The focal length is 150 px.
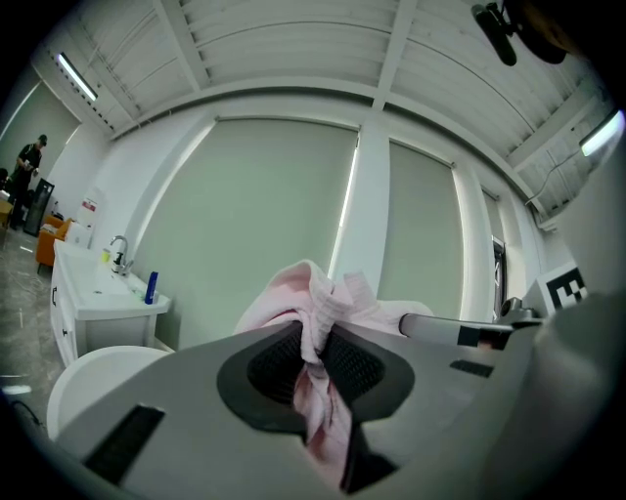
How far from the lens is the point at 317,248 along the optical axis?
830mm

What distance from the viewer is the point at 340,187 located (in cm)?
94.0

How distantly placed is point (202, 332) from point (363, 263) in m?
0.989

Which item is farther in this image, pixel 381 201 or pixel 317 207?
pixel 317 207

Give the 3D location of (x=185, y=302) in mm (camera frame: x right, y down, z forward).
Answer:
(-791, 333, 734)

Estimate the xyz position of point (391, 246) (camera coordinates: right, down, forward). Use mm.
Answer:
(491, -18, 833)

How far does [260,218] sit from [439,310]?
4.207ft

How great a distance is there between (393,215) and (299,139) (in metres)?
0.970

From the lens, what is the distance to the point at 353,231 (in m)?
0.722

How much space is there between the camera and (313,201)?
908 millimetres

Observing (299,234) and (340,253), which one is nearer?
(340,253)

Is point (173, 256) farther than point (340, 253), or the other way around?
point (173, 256)

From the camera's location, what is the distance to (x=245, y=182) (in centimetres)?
95.1

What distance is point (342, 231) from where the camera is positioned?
77.9 cm

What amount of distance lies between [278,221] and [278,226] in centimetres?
3.2

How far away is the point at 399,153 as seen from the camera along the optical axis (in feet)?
3.433

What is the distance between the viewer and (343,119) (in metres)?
1.047

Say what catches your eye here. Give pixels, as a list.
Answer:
- fabric (317, 327)
